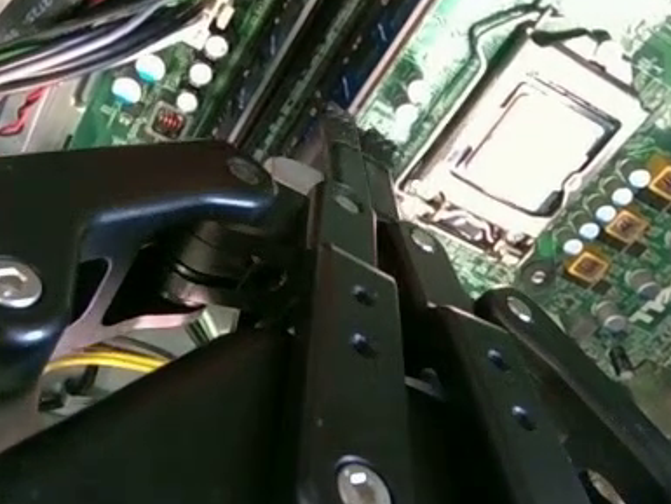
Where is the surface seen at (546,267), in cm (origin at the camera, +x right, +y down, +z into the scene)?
(7.0, 0.5, 23.6)

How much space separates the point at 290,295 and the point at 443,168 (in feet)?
0.379

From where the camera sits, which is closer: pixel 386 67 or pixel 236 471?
pixel 236 471

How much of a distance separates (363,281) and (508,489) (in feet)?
0.111

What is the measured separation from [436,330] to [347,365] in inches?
1.02

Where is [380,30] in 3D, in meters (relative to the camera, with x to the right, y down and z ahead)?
(0.011, -0.056, 0.172)

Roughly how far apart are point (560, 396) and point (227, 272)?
0.055 m

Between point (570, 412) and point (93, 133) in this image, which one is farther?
point (93, 133)

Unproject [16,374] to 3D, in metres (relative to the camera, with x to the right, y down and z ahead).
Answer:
(-0.032, 0.012, 0.068)

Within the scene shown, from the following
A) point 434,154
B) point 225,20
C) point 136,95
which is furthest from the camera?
point 434,154

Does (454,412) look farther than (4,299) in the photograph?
Yes

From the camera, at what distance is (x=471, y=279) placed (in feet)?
0.781

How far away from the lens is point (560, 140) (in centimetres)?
20.2

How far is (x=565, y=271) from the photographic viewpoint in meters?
0.237

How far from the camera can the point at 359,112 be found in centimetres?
18.4

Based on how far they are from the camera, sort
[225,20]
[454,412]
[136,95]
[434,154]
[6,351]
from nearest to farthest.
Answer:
[6,351]
[454,412]
[225,20]
[136,95]
[434,154]

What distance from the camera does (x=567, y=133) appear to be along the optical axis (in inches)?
7.90

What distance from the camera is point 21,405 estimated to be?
0.226 ft

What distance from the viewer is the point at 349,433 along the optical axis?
7.0cm

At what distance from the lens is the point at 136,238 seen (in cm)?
9.5

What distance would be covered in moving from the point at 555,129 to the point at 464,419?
0.134 metres

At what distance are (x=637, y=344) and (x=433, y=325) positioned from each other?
0.612 feet

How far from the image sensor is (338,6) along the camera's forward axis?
174mm
